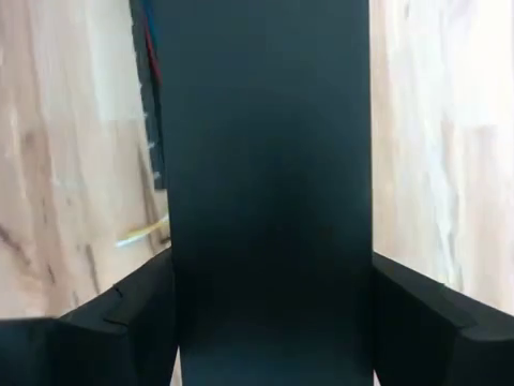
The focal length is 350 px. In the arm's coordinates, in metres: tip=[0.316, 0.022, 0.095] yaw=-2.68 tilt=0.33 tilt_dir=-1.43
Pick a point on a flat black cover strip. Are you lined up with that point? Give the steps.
Flat black cover strip: pixel (262, 161)
Where the gripper would land: (267, 254)
Gap right in the picture ≈ -0.007 m
Gap up in the picture ≈ 0.028 m
Picture right, in the arm's axes = (cos(yaw), sin(yaw)) = (cos(-2.68), sin(-2.68)) = (-0.895, -0.445)
Picture up, in the arm's axes = (-sin(yaw), cos(yaw)) = (0.445, -0.895)
Move = gap right · picture right + gap up · picture up = -0.007 · (-0.895, -0.445) + 0.028 · (0.445, -0.895) = (0.019, -0.022) m
New position = tip + move = (0.316, 0.022) + (0.019, -0.022) = (0.335, 0.000) m
Distance to move = √(0.019² + (-0.022)²) = 0.029 m
Lined up (within 0.02 m)? 0.029 ≥ 0.02, so no
